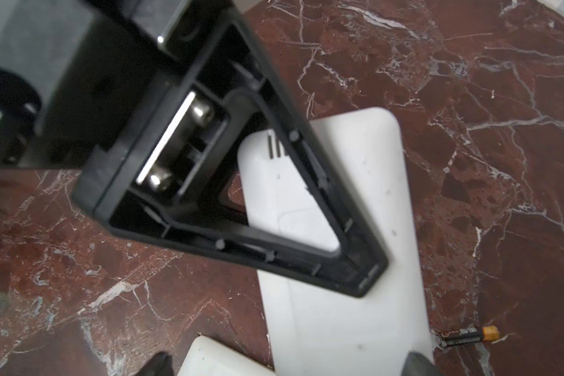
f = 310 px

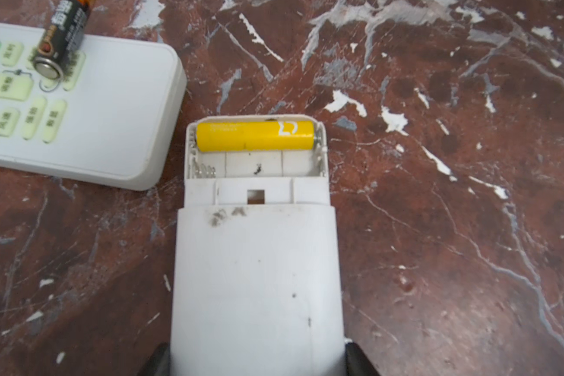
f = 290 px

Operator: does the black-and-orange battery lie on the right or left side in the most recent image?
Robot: left
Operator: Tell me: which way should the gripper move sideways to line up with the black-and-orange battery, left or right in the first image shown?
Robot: right
